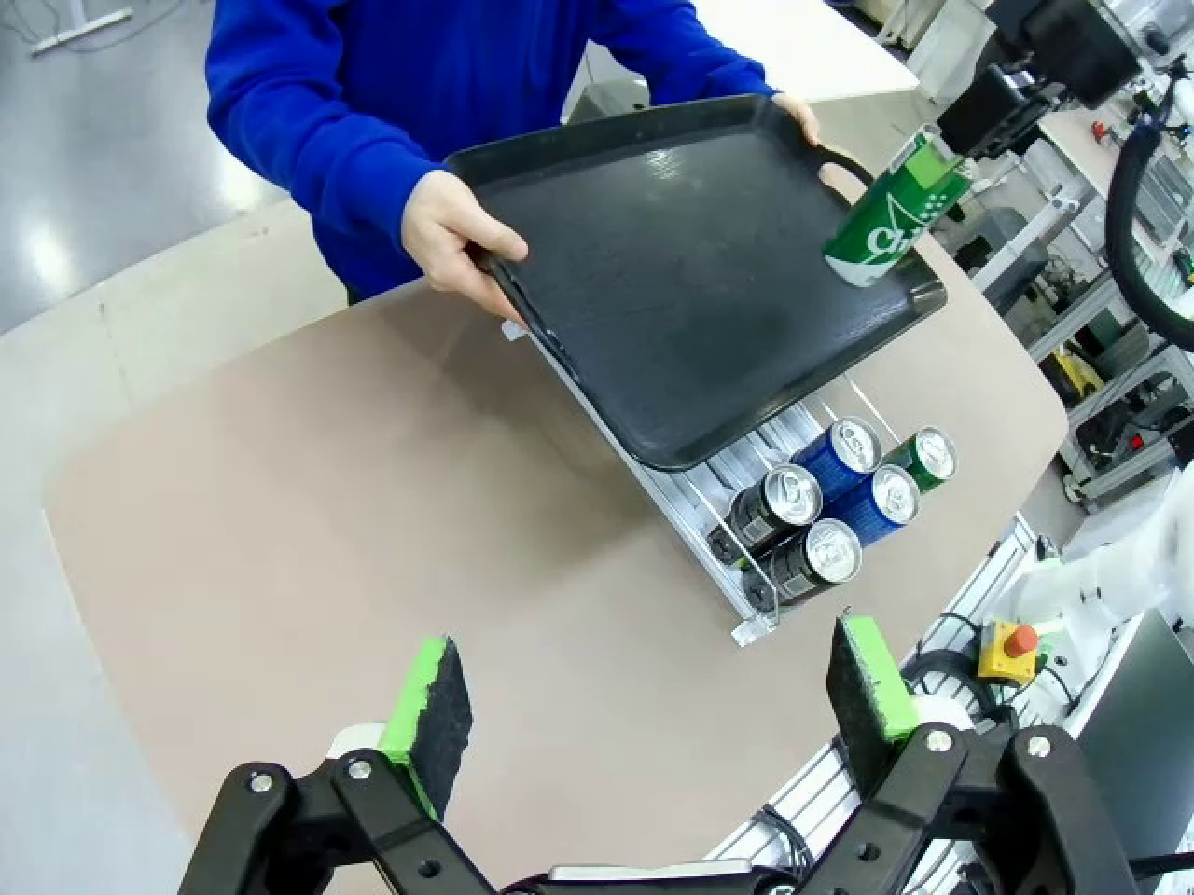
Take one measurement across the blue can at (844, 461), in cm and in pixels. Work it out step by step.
Real size ~ 5.1 cm
Edges: (821, 432), (860, 480)
Size in the image = sqrt((860 - 821)**2 + (480 - 432)**2) = 62 px
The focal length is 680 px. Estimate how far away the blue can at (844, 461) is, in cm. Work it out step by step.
Depth = focal length * real size / size in the image = 680 * 5.1 / 62 = 55.9 cm
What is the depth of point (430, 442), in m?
0.58
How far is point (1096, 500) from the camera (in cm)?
206.8
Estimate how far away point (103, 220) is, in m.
1.53
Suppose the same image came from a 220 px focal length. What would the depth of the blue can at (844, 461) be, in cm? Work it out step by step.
Depth = focal length * real size / size in the image = 220 * 5.1 / 62 = 18.1 cm
